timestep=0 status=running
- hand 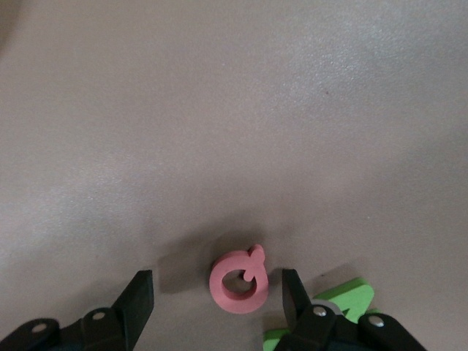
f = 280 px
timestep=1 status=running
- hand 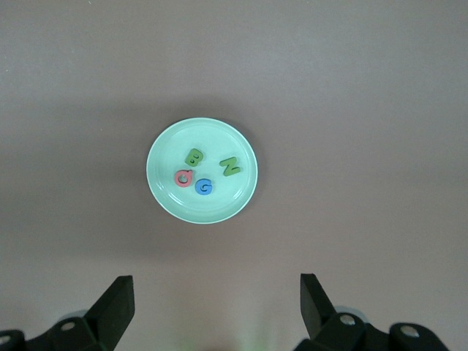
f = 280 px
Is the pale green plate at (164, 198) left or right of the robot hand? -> Left
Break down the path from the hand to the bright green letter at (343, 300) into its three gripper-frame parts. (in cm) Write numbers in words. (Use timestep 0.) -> Seven centimetres right, zero centimetres down, two centimetres back
